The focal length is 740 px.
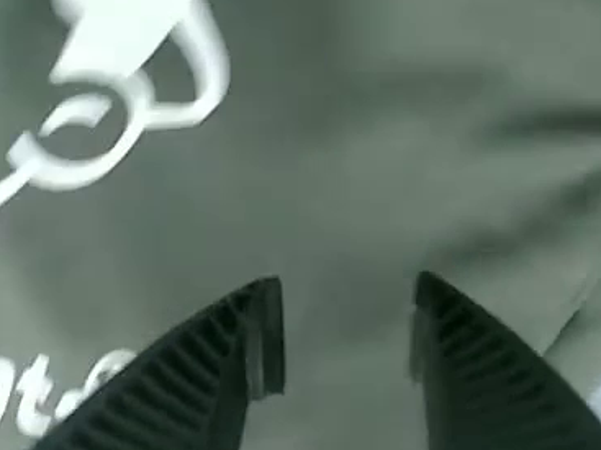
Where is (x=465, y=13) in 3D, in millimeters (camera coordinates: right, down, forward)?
(35, -44, 152)

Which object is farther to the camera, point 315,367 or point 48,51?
point 315,367

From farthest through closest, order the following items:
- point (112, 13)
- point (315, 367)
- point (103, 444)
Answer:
point (315, 367), point (112, 13), point (103, 444)

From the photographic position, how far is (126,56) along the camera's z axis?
0.158 meters

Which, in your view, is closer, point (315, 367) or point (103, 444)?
point (103, 444)

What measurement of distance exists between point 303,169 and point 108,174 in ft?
0.146

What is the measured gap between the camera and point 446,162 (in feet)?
0.545

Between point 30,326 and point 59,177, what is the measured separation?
0.035m

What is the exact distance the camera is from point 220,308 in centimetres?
12.4

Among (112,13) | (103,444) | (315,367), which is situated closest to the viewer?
(103,444)

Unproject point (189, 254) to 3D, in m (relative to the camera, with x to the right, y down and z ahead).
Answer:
(-0.027, 0.007, 0.178)

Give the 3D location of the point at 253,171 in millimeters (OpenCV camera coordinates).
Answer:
(-11, -12, 169)

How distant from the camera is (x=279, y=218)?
17.4cm

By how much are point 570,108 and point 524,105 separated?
10 millimetres

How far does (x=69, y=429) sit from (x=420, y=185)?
0.098 metres

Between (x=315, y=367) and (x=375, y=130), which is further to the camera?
(x=315, y=367)

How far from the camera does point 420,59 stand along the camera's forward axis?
156 mm

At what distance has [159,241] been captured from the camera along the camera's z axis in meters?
0.177

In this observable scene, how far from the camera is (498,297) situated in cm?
18.0

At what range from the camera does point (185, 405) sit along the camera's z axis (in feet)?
0.337

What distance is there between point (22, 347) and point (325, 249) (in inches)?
2.85

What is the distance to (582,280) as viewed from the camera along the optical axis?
0.178 metres
